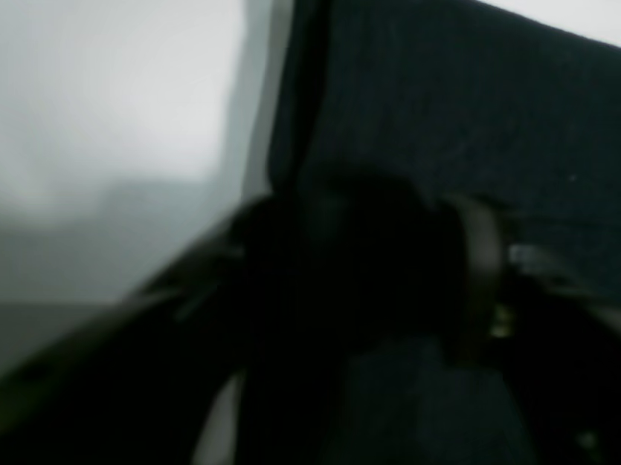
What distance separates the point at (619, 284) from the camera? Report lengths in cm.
12.7
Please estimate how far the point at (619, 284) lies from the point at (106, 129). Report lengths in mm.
169
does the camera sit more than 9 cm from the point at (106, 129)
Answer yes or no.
yes
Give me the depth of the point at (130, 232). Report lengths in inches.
4.7
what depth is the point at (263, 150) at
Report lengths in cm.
12.2
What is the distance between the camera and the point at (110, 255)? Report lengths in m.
0.119
